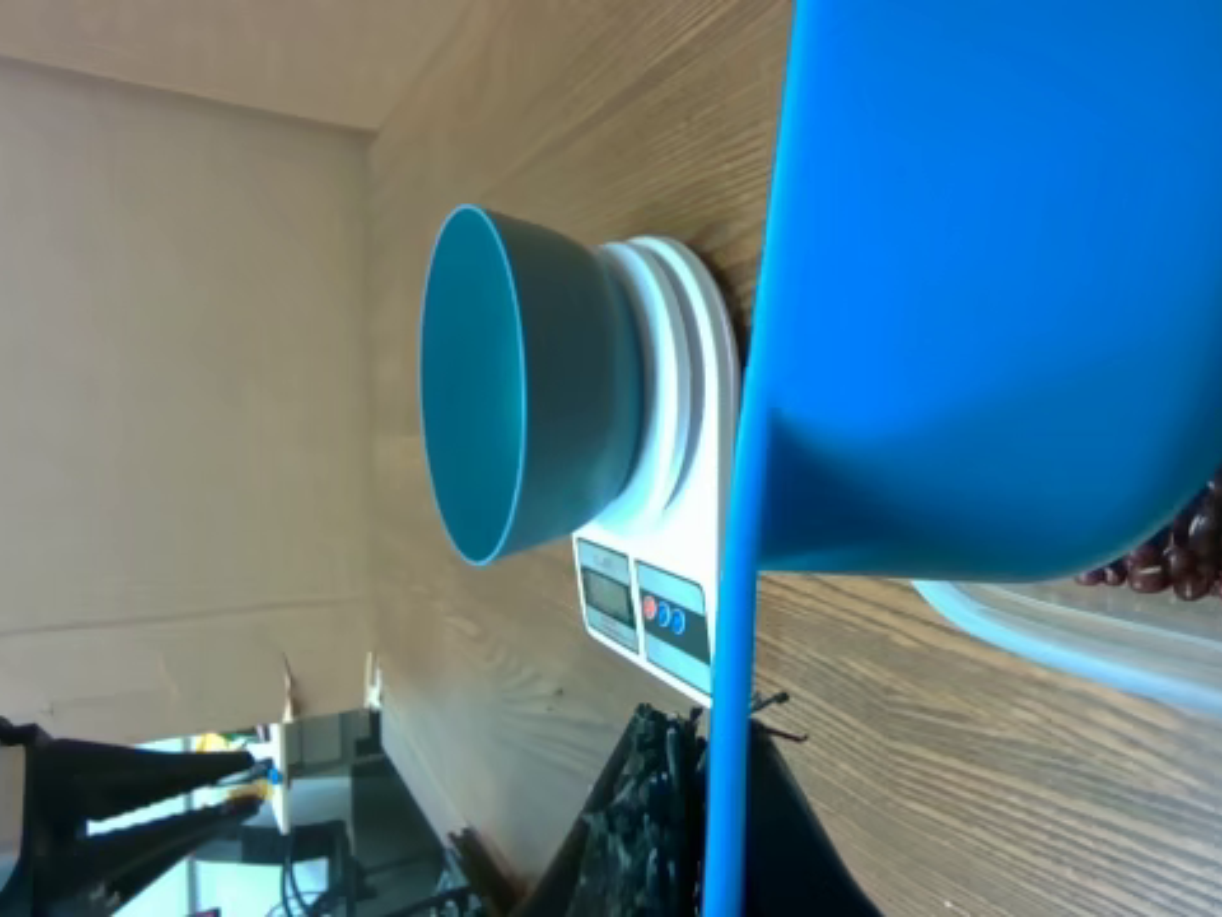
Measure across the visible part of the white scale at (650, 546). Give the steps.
Physical size ≈ 22.0 cm
Opposite edges: (639, 665), (676, 244)
Size in pixels = sqrt((676 - 639)^2 + (665 - 244)^2) = 423 px
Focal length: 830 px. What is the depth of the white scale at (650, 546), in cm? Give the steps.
Distance = focal length * physical size / size in pixels = 830 * 22.0 / 423 = 43.2 cm
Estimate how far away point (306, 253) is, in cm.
106.4
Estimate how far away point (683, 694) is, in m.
0.426
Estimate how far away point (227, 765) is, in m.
0.394
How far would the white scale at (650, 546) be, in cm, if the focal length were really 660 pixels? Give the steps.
Distance = focal length * physical size / size in pixels = 660 * 22.0 / 423 = 34.3 cm
